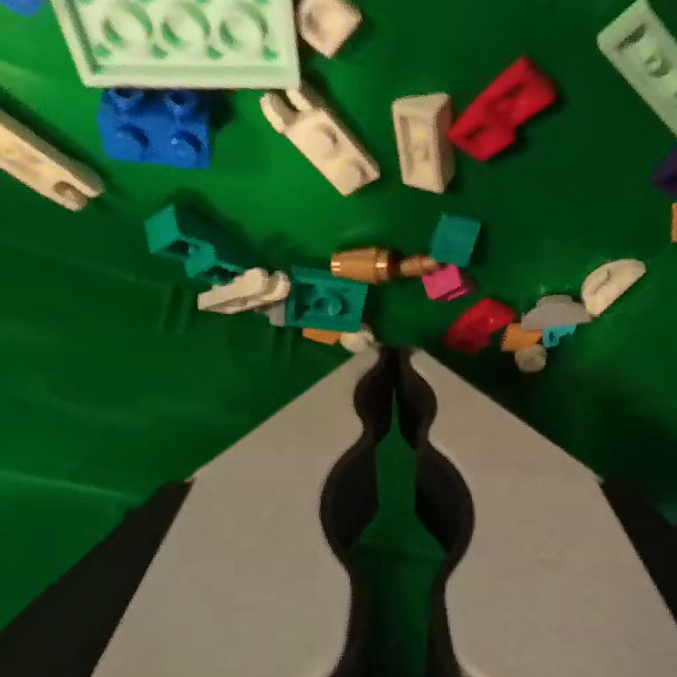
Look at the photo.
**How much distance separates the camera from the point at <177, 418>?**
Estimated at 0.145m.

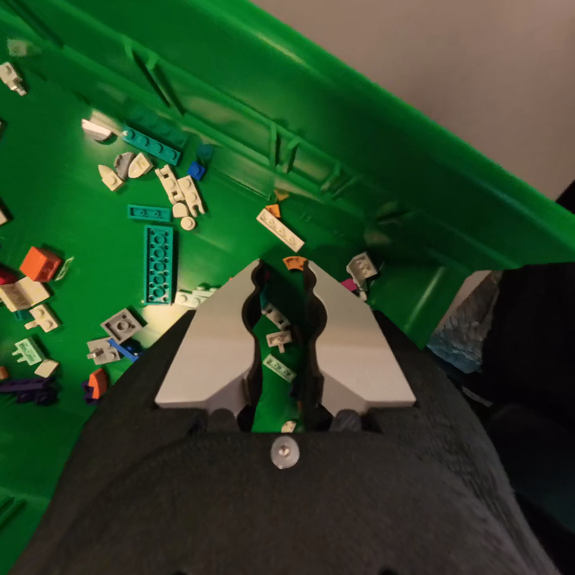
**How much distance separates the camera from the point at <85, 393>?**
Estimated at 0.159m.

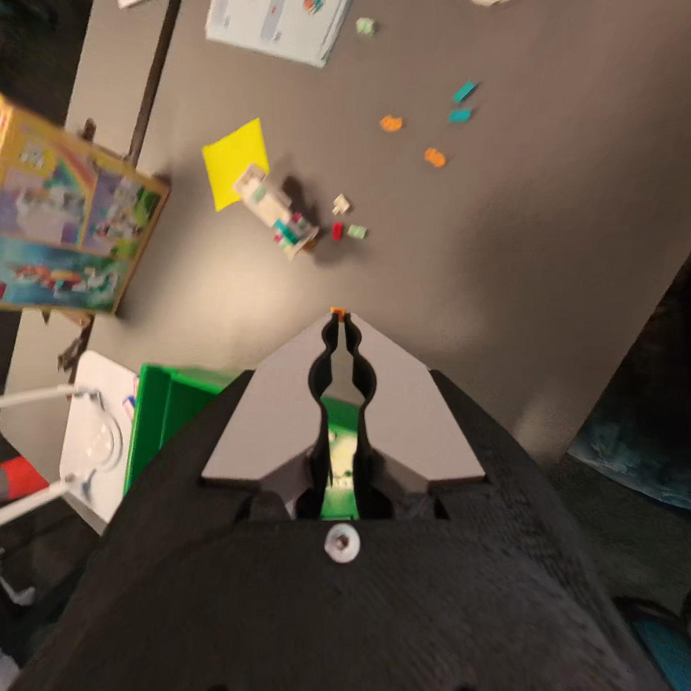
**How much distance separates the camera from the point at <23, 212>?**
Estimated at 0.279m.

